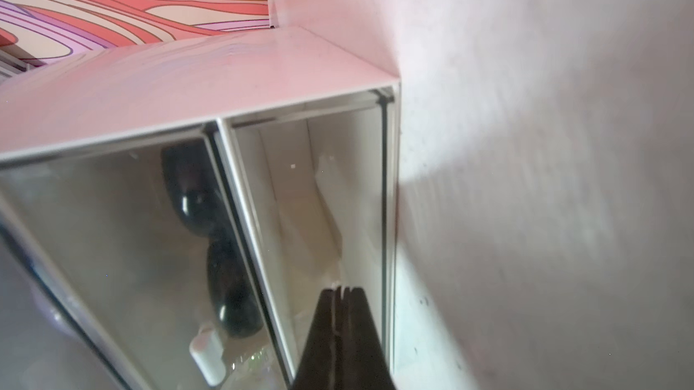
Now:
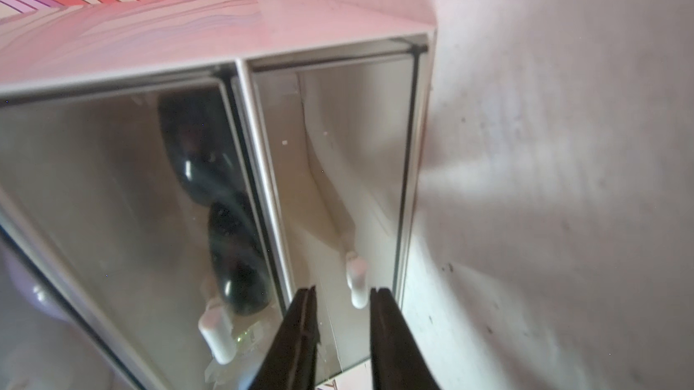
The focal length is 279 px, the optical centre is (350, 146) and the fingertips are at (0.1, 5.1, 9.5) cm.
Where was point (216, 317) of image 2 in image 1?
[206, 340]
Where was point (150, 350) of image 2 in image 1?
[149, 368]
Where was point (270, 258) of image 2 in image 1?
[256, 286]
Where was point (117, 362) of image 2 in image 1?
[118, 378]
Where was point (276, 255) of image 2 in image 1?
[262, 282]
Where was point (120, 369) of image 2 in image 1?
[121, 385]
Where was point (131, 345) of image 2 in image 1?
[132, 363]
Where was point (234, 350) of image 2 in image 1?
[223, 371]
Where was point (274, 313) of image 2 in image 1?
[266, 336]
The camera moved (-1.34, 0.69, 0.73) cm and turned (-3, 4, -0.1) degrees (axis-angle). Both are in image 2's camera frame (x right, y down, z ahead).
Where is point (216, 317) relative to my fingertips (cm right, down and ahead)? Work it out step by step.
Same point in image 1: (206, 340)
Lens distortion: small
Corrected for the turn = (206, 340) rotated by (3, -4, 0.1) degrees = (186, 326)
Shift in x = 186 - 216 = -30 px
Pixels from centre = 186 - 350 = -164 px
Depth = (focal length × move right - pixels from centre × move ahead) / shift = (279 × (-1.34) - (-164) × 0.73) / (-30) = (-373.86 - (-119.72)) / (-30) = -254.14 / (-30) = 8.5 cm
Right of the camera ≈ -4.1 cm
Down from the camera ≈ 4.8 cm
Offset = (right, down, depth) - fingertips = (-4.1, 4.8, 8.5) - (0.1, 5.1, 9.5) = (-4.2, -0.3, -1.0) cm
Is that point where the fingertips would close? maybe
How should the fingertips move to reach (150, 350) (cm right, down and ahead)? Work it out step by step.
Same point in image 1: (149, 368)
Lens distortion: small
Corrected for the turn = (149, 368) rotated by (3, -4, 0.1) degrees = (126, 356)
Shift in x = 126 - 150 = -24 px
Pixels from centre = 126 - 350 = -224 px
Depth = (focal length × move right - pixels from centre × move ahead) / shift = (279 × (-1.34) - (-224) × 0.73) / (-24) = (-373.86 - (-163.52)) / (-24) = -210.34 / (-24) = 8.8 cm
Right of the camera ≈ -6.3 cm
Down from the camera ≈ 6.0 cm
Offset = (right, down, depth) - fingertips = (-6.3, 6.0, 8.8) - (0.1, 5.1, 9.5) = (-6.4, 0.9, -0.7) cm
Is that point where the fingertips would close? no
